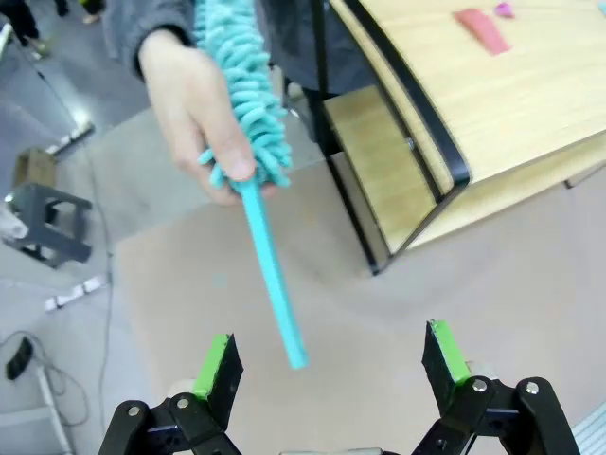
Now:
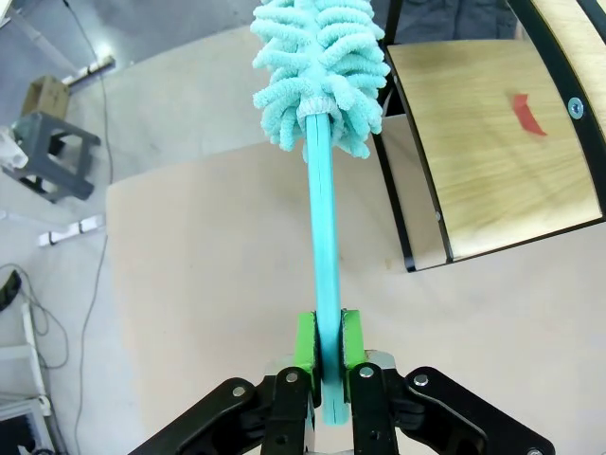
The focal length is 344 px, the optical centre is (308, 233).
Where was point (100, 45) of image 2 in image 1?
[78, 113]
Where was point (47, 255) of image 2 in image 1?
[56, 318]
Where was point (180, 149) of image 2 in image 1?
[168, 204]
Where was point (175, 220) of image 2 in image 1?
[179, 264]
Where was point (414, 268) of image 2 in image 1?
[378, 271]
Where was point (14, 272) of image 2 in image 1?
[25, 338]
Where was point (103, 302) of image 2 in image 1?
[116, 357]
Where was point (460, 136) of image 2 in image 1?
[386, 162]
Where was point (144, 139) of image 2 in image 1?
[133, 199]
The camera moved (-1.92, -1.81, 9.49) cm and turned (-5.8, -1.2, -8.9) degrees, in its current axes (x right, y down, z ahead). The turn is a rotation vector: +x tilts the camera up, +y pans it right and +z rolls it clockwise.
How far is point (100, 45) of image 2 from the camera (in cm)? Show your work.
Match in image 1: (78, 113)
Lens distortion: too large to triangulate
Estimated depth ≈ 163.2 cm
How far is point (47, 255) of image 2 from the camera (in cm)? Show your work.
Match in image 1: (56, 318)
Lens distortion: too large to triangulate
Estimated depth ≈ 139.3 cm
